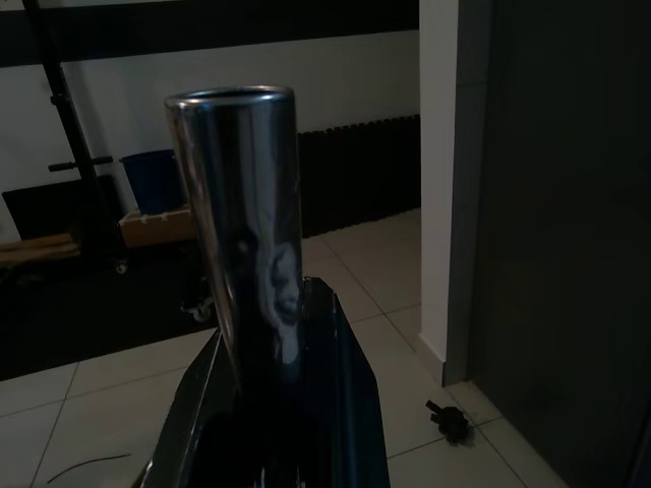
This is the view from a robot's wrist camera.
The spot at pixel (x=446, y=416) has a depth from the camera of 105 centimetres.
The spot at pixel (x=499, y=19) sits 80 centimetres from the camera.
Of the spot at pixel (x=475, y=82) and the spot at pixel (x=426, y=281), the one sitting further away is the spot at pixel (x=426, y=281).
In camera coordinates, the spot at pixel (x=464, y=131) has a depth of 90 centimetres.
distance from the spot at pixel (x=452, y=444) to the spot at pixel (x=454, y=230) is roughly 54 centimetres
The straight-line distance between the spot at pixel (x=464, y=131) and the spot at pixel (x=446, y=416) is 71 centimetres.
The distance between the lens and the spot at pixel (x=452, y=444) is 103 centimetres.
